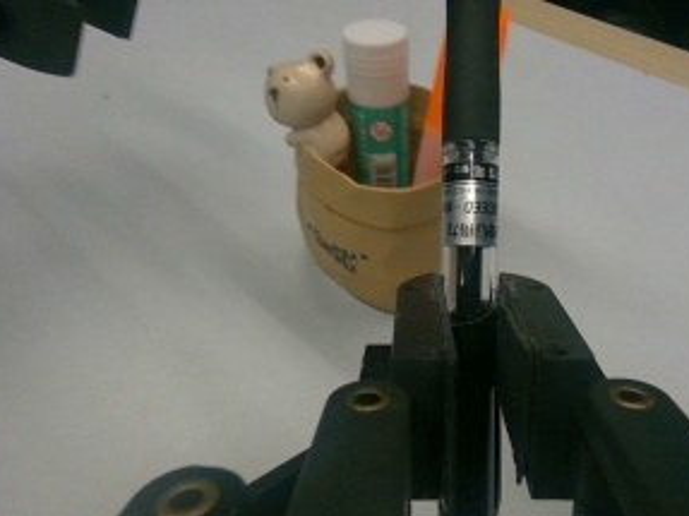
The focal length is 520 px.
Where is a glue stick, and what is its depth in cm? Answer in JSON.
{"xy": [373, 37], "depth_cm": 19.3}
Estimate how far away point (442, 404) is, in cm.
7.2
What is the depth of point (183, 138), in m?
0.332
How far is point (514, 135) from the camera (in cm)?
33.2
